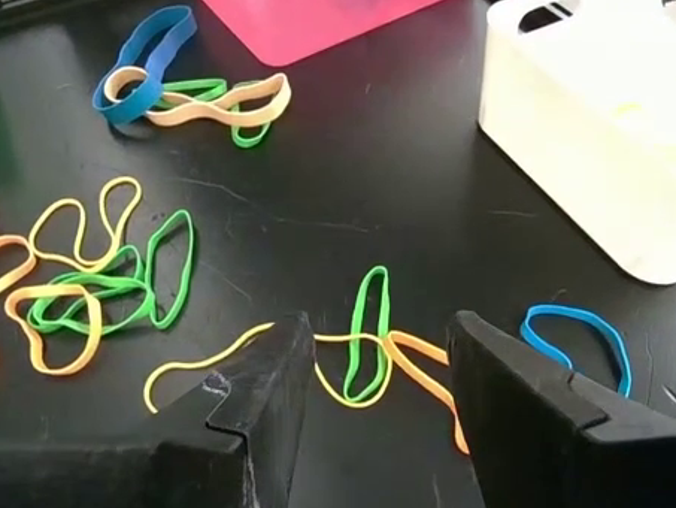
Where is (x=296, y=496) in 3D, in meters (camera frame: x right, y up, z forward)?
(-0.020, -0.114, 0.227)

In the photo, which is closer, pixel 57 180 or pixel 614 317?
pixel 614 317

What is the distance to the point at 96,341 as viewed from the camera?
0.885 ft

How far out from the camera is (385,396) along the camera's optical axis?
0.827 feet

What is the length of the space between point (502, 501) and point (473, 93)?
1.165 ft

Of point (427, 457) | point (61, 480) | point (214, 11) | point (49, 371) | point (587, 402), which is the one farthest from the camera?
point (214, 11)

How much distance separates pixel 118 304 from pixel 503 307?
0.225 metres

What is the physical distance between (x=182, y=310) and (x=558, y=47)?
0.313 metres

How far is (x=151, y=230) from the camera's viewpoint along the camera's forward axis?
1.046 ft

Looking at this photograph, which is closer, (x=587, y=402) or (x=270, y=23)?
(x=587, y=402)

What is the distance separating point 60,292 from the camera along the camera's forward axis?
28.5 cm

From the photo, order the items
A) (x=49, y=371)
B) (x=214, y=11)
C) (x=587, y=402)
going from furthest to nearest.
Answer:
1. (x=214, y=11)
2. (x=49, y=371)
3. (x=587, y=402)

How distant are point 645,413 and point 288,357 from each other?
5.1 cm

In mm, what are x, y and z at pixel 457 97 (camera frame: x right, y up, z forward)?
(94, 122, 379)

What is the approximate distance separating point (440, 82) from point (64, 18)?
1.211 ft

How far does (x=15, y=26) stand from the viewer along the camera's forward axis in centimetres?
46.5

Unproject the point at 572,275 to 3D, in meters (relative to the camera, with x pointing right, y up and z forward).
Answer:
(0.140, -0.013, 0.287)

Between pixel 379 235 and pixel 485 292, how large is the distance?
0.074m

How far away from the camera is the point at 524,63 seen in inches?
11.09

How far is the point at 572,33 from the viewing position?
1.120 ft

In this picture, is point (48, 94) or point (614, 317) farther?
point (48, 94)

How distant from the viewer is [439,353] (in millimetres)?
260

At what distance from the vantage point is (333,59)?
1.360ft
